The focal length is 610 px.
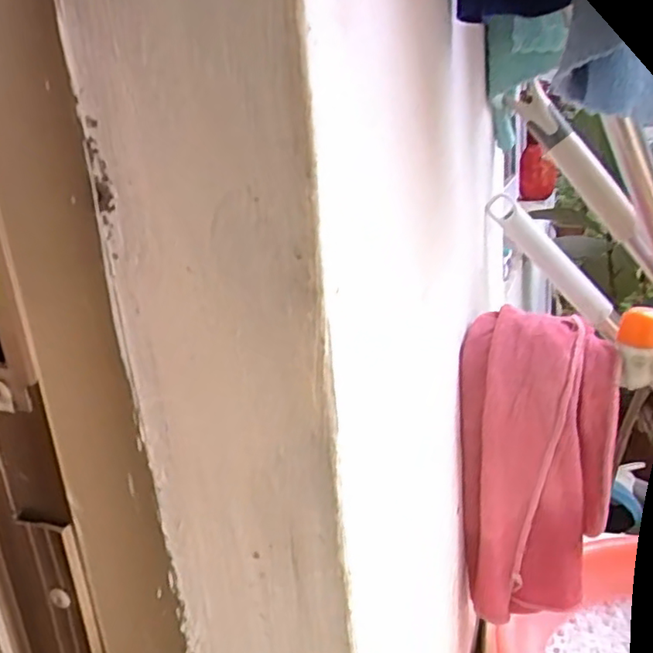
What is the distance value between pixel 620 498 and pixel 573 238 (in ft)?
1.857

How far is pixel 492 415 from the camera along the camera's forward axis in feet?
1.540

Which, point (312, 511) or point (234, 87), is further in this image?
point (312, 511)

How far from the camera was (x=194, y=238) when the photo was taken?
0.195 m

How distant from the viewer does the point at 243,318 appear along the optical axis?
195 mm

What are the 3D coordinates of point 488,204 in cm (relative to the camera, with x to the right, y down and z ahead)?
(15.5, -11.7, 58.2)

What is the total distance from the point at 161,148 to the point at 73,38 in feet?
0.138

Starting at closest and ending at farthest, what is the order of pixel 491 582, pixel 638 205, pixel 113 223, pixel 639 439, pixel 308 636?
pixel 113 223 < pixel 308 636 < pixel 491 582 < pixel 638 205 < pixel 639 439

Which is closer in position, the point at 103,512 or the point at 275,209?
the point at 275,209

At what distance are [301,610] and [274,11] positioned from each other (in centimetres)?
20.5

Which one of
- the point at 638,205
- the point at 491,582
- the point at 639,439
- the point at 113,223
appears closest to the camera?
the point at 113,223

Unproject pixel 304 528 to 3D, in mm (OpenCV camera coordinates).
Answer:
(-8, 72, 218)

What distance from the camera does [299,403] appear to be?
0.658ft

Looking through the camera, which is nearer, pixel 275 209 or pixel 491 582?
pixel 275 209

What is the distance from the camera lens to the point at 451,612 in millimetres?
465

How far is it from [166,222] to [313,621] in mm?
157

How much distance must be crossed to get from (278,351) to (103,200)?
7.6 centimetres

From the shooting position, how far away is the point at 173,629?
0.247 metres

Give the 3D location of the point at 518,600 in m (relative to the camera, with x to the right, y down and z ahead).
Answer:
(0.160, 0.228, 0.504)

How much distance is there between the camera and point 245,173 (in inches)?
7.21

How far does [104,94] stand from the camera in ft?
0.615

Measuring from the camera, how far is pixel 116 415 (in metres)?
0.214

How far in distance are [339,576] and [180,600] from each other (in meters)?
0.074
